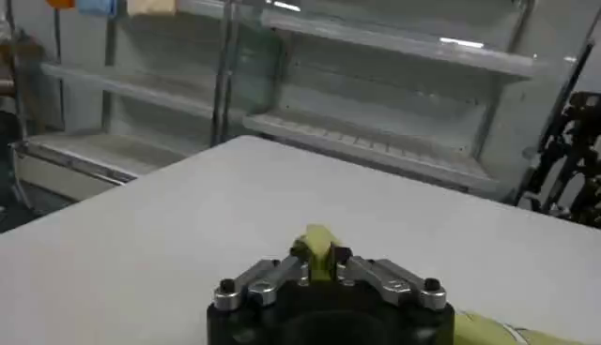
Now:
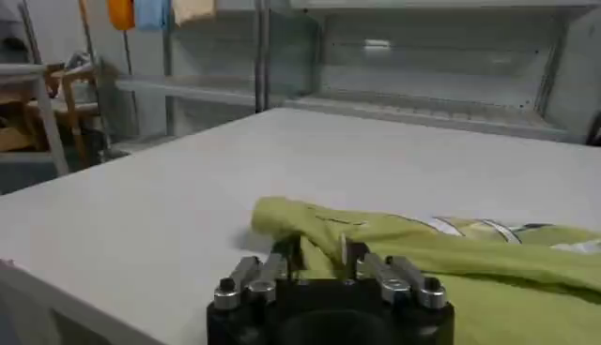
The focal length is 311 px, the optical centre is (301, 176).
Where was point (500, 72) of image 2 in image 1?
[444, 116]
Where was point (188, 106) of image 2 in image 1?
[130, 104]
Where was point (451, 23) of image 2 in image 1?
[407, 65]
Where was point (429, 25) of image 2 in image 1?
[388, 63]
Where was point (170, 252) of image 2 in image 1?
out of view
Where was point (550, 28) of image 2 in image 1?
[487, 85]
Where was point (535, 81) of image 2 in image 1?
[472, 128]
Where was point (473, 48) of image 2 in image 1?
[424, 90]
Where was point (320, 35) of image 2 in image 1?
[284, 52]
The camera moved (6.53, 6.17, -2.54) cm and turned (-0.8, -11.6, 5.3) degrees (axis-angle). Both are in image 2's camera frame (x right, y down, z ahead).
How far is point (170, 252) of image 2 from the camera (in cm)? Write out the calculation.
Same point in image 1: out of view, so can't triangulate
Depth by eye ≈ 24.3 cm
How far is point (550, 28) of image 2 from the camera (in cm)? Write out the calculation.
Same point in image 1: (487, 85)
Lens distortion: small
With the camera's turn undone = (487, 85) rotated by (0.8, 11.6, -5.3) degrees = (575, 42)
Disparity in x = 575 - 550 = 25 px
Pixels from centre = 575 - 301 = 274 px
Depth = (focal length * move right - pixels from centre * move ahead) / disparity = (311 * 6.53 - 274 * (-2.54)) / 25 = (2030.83 - (-695.96)) / 25 = 2726.79 / 25 = 109.1 cm
